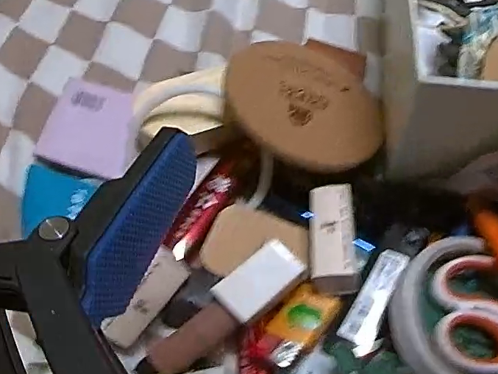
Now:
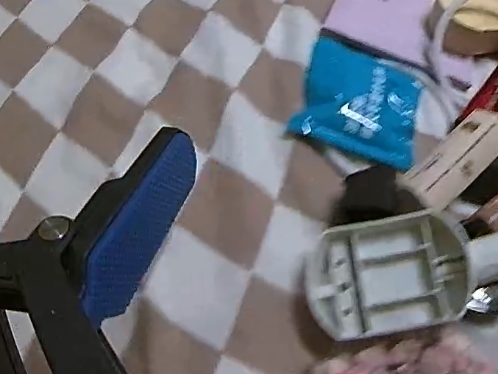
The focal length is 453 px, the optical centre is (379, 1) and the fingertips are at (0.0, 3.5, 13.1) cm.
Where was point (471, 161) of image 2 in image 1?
[143, 300]
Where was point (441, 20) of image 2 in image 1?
[128, 135]
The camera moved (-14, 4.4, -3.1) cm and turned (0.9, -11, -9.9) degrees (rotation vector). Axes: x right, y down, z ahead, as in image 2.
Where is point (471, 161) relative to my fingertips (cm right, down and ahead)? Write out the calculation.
In image 1: (143, 300)
Lens distortion: too large to triangulate
Depth ≈ 19.9 cm
Right of the camera ≈ 4.3 cm
Down from the camera ≈ 7.4 cm
Offset = (right, down, depth) − fingertips = (4.3, 7.4, 19.9) − (0.0, 3.5, 13.1) = (4.3, 3.9, 6.8) cm
Between the fingers? no
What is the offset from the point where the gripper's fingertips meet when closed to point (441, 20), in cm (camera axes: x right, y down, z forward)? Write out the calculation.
In image 1: (128, 135)
Lens distortion: too large to triangulate
Depth ≈ 26.3 cm
Right of the camera = (x − centre x) × depth / focal length = (441 − 379) × 26.3 / 453 = 3.6 cm
Down from the camera = (y − centre y) × depth / focal length = (20 − 1) × 26.3 / 453 = 1.1 cm
Offset = (right, down, depth) − fingertips = (3.6, 1.1, 26.3) − (0.0, 3.5, 13.1) = (3.6, -2.4, 13.2) cm
Between the fingers? no
